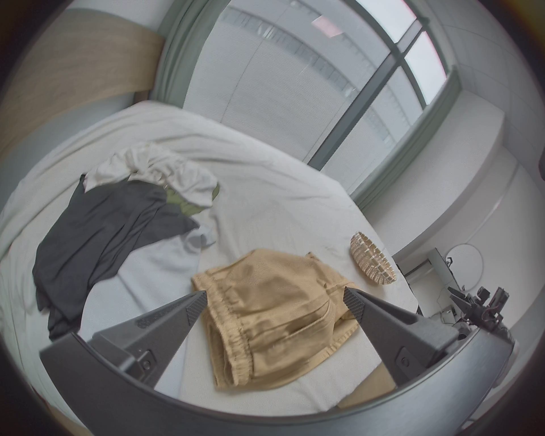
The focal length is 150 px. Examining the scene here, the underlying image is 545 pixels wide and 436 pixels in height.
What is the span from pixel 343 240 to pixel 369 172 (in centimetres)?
146.5

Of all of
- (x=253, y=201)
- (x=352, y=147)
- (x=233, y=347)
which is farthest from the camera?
(x=352, y=147)

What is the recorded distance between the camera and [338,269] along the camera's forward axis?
472 millimetres

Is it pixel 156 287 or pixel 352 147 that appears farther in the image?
pixel 352 147

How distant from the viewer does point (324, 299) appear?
21.5cm

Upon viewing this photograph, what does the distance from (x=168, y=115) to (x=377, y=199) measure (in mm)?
2385

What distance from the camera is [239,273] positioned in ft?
0.712

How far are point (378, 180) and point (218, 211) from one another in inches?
76.05

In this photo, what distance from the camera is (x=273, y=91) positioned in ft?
3.134

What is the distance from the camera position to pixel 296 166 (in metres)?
1.090

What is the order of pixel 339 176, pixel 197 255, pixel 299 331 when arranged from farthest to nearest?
pixel 339 176, pixel 197 255, pixel 299 331

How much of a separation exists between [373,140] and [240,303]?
1871mm

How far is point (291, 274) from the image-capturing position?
248 mm

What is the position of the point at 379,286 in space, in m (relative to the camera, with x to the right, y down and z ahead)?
(0.486, 0.307, 0.533)

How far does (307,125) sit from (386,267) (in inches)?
51.14

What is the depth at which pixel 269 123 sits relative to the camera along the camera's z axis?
3.768 ft

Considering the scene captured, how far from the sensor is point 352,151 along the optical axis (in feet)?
4.491

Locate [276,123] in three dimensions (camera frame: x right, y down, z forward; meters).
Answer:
(0.047, -0.832, 1.158)

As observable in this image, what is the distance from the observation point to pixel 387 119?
1119 millimetres

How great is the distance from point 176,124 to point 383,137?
189.6 centimetres

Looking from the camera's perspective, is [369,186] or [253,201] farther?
[369,186]

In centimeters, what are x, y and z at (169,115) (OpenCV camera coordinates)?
(-58.2, -58.5, 62.9)

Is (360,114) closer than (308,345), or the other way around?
(308,345)
